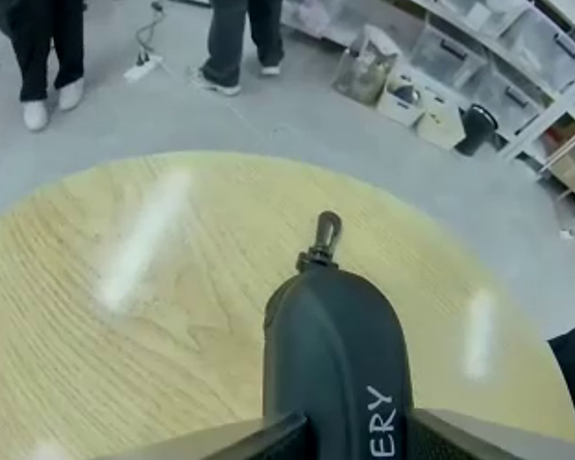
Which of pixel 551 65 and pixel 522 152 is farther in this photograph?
pixel 522 152

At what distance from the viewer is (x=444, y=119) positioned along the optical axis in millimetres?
1409

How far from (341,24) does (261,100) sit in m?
0.76

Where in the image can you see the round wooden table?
[48, 333]

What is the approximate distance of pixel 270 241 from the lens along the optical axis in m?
0.18

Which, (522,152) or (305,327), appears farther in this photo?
(522,152)

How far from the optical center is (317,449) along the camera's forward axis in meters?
0.08

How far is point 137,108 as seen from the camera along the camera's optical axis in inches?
50.21

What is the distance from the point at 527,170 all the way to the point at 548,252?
0.71 metres

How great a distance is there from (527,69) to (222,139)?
1.68 m

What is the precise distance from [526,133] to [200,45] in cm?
208.3

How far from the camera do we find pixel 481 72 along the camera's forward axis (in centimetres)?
134.9

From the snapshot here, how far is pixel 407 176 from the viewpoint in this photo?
130.9cm

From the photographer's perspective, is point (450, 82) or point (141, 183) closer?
point (141, 183)

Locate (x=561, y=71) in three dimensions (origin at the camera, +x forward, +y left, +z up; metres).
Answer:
(1.021, -1.441, 0.992)

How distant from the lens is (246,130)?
128.2cm

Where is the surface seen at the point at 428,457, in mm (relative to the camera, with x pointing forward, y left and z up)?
(63, -41, -72)

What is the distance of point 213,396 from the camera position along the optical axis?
0.438 feet
